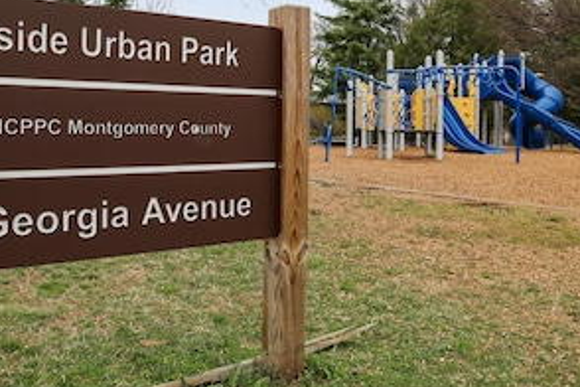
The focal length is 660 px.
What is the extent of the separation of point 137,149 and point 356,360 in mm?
1515

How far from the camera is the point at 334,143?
25.5 meters

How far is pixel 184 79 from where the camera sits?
256 cm

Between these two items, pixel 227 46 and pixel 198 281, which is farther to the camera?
pixel 198 281

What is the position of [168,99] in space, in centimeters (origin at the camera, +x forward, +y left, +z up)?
(252, 47, 36)

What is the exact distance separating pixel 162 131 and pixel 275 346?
1081 mm

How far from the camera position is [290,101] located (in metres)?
2.91

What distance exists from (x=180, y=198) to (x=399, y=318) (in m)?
1.78

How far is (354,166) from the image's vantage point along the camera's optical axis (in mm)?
13453

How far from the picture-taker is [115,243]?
239cm

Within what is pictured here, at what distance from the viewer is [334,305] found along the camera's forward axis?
13.5 feet

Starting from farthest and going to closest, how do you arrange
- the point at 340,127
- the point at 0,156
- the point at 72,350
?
the point at 340,127, the point at 72,350, the point at 0,156

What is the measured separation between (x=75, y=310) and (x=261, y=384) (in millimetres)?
1603

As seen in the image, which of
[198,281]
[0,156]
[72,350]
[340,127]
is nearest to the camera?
[0,156]

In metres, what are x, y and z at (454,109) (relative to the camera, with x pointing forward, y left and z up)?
(18.43, -4.35, 2.31)

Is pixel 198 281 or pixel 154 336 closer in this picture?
pixel 154 336

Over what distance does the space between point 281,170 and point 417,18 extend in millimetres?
36430

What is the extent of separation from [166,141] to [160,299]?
6.32 ft

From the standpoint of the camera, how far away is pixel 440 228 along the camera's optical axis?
6563 mm

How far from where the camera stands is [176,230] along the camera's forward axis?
8.45 feet

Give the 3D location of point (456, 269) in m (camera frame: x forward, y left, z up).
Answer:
(5.00, -1.16, -0.52)

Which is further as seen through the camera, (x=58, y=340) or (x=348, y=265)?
(x=348, y=265)

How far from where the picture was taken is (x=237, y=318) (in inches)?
152
